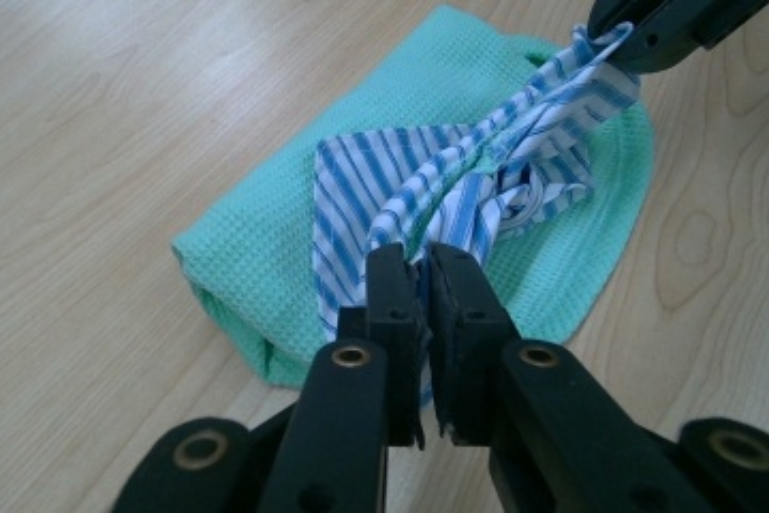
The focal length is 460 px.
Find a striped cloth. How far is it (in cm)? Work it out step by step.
Position in the image: (453, 184)
Endpoints: (313, 246), (637, 86)
Apparent size = √((637 − 313)² + (246 − 86)²) = 361 px
Real size ≈ 11.3 cm
Distance = focal length × real size ÷ apparent size = 460 × 11.3 ÷ 361 = 14.4 cm
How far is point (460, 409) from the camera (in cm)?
7.7
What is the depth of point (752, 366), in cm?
14.2
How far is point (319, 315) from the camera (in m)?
0.15
